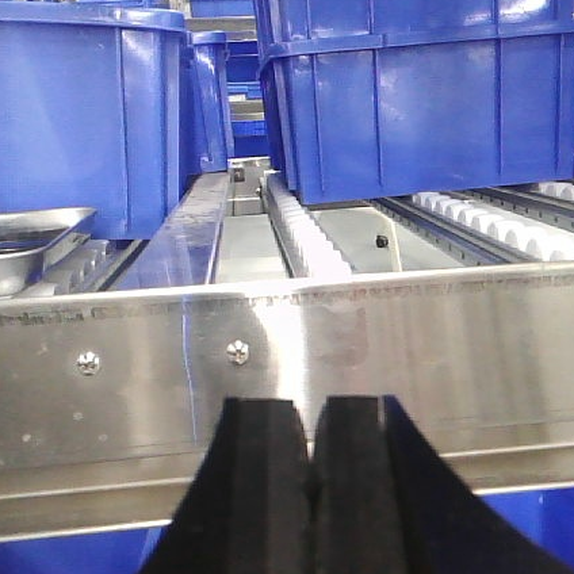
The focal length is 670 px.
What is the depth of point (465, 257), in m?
0.634
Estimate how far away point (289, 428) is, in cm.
10.4
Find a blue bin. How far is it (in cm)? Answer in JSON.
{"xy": [39, 106], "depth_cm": 50.1}
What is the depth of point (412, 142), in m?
0.761
